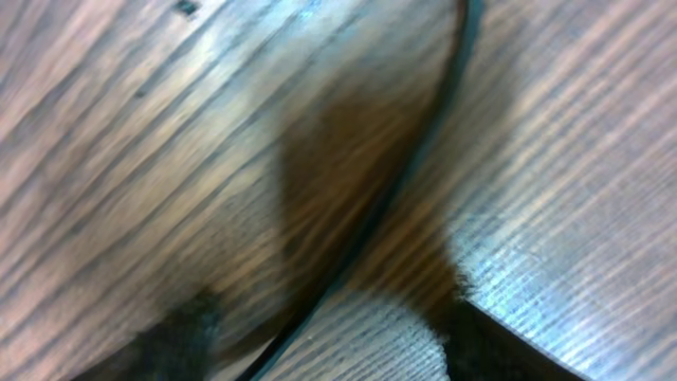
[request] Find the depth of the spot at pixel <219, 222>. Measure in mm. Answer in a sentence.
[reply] The spot at pixel <219, 222> is at a depth of 90 mm.
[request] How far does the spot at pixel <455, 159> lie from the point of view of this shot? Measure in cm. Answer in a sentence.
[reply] Seen from the camera, the spot at pixel <455, 159> lies at a depth of 8.4 cm.
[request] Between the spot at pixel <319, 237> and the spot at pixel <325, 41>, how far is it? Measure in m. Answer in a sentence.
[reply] Taking depth into account, the spot at pixel <325, 41> and the spot at pixel <319, 237> are 0.048 m apart.
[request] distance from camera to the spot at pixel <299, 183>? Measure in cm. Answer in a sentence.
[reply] The spot at pixel <299, 183> lies at roughly 8.7 cm from the camera.
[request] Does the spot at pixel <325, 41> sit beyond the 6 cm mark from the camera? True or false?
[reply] true
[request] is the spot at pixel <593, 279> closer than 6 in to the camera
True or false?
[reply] true
